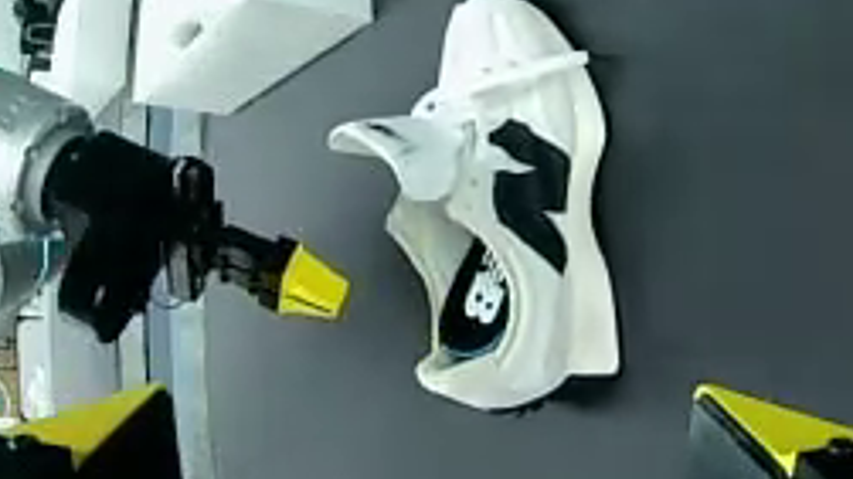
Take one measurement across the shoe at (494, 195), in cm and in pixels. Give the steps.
Physical size ≈ 23.8 cm
Edge pixels: (442, 55), (563, 380)
Size in the image = √((563 - 442)² + (380 - 55)²) = 347 px
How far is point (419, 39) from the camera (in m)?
0.643
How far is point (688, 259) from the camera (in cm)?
40.5
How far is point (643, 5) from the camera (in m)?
0.449
